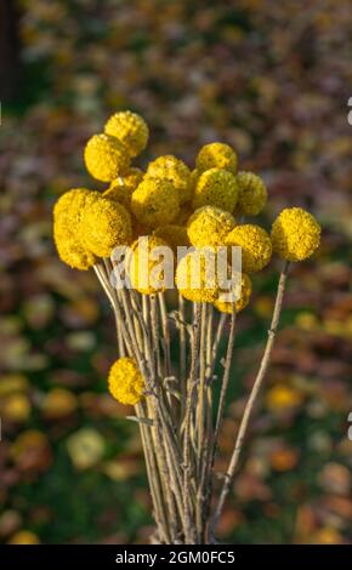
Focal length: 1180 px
How far are the craspedia globosa @ x=295, y=234 and the dried stem @ x=253, y=398 from each other, in m? Digits only.

0.112

please estimate depth for the craspedia globosa @ x=295, y=234
Answer in m. Digits only.

0.678

Width across the bundle of stems @ x=182, y=402, please. Answer in m. Digits only.

0.076

How about the craspedia globosa @ x=295, y=234, does it exceed 0.06 m across? Reply YES or NO.

NO.

Longest side of the dried stem @ x=253, y=398 — how long, in m? Digits only.

0.178

